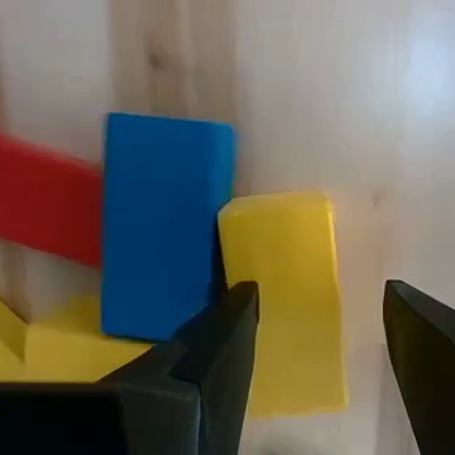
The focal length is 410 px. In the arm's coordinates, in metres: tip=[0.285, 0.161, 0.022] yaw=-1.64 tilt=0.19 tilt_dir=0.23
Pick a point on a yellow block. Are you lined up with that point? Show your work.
Yellow block: pixel (283, 300)
Going straight down, the gripper lands at: (319, 299)
Offset right in the image ≈ -0.009 m
Offset up in the image ≈ 0.000 m
Image right, in the arm's axes = (cos(yaw), sin(yaw)) = (cos(-1.64), sin(-1.64)) = (-0.069, -0.998)
Image up, in the arm's axes = (-sin(yaw), cos(yaw)) = (0.998, -0.069)
Move = offset right × image right + offset up × image up = -0.009 × (-0.069, -0.998) + 0.000 × (0.998, -0.069) = (0.001, 0.009) m
Goal = tip + move = (0.285, 0.161) + (0.001, 0.009) = (0.286, 0.170) m
Distance to move = √(0.001² + 0.009²) = 0.009 m
Lined up (within 0.02 m)? 0.009 < 0.02, so yes
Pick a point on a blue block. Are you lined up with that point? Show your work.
Blue block: pixel (164, 224)
Going straight down, the gripper lands at: (319, 299)
Offset right in the image ≈ -0.039 m
Offset up in the image ≈ 0.020 m
Image right, in the arm's axes = (cos(yaw), sin(yaw)) = (cos(-1.64), sin(-1.64)) = (-0.069, -0.998)
Image up, in the arm's axes = (-sin(yaw), cos(yaw)) = (0.998, -0.069)
Move = offset right × image right + offset up × image up = -0.039 × (-0.069, -0.998) + 0.020 × (0.998, -0.069) = (0.023, 0.038) m
Goal = tip + move = (0.285, 0.161) + (0.023, 0.038) = (0.308, 0.199) m
Distance to move = √(0.023² + 0.038²) = 0.044 m
Lined up (within 0.02 m)? 0.044 ≥ 0.02, so no
